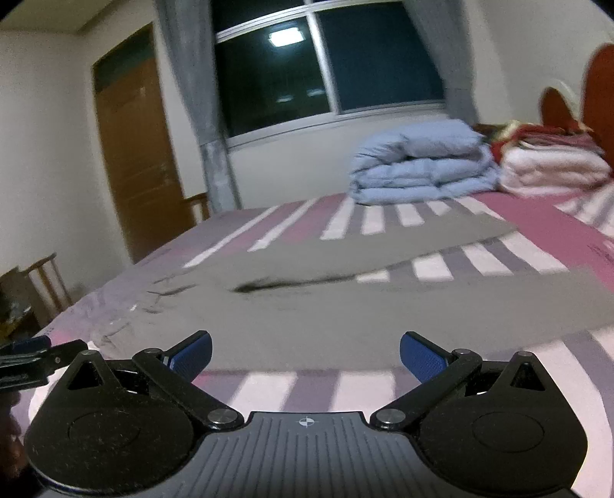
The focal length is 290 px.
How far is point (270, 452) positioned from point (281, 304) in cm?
39.0

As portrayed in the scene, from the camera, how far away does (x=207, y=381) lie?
0.294 meters

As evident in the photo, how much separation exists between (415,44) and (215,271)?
1.921 m

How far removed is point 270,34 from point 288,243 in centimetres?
177.4

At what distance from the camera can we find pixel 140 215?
2094 millimetres

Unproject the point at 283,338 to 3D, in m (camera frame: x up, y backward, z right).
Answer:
(-0.095, -0.353, -0.032)

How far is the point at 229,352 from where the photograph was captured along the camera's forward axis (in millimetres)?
342

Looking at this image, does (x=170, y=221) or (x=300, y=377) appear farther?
(x=170, y=221)

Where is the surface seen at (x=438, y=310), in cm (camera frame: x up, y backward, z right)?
(-6.0, -33.3, 16.6)

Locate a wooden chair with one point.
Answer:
[46, 284]

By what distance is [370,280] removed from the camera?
0.449 meters

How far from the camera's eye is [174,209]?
2021 mm

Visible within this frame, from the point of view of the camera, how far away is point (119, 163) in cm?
196.8

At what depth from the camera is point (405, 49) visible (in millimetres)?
1431

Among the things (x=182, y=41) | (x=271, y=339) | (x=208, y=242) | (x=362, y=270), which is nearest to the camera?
(x=271, y=339)

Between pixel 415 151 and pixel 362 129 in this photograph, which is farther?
pixel 362 129

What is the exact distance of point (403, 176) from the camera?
2.938ft

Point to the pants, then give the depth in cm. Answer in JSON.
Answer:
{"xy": [307, 314], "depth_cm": 39.5}

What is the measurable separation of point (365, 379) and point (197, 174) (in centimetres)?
201.2
